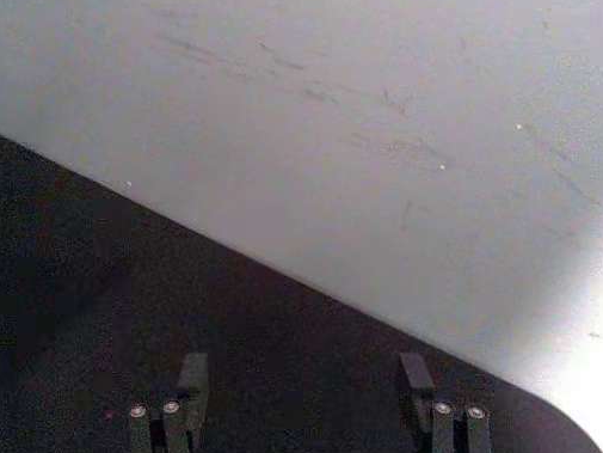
Along the viewing direction, how far away is the point at (488, 313) (centimeters)? Digits only.
=> 43.0
What's the camera's distance to the point at (320, 433) (centimeters)? Digits only.
=> 31.0
Quick one: depth of the point at (171, 14) (centimeters)? Digits only.
=> 39.3
How far is the point at (170, 41) from where the picture was taken (centimeters)? Digits only.
=> 40.2
Tell me how far into the scene the point at (81, 37) sits, measured from the camera. (in centimeters) Digits only.
=> 42.1
Out of the point at (225, 20) and the point at (339, 267), which is closer in?
=> point at (225, 20)
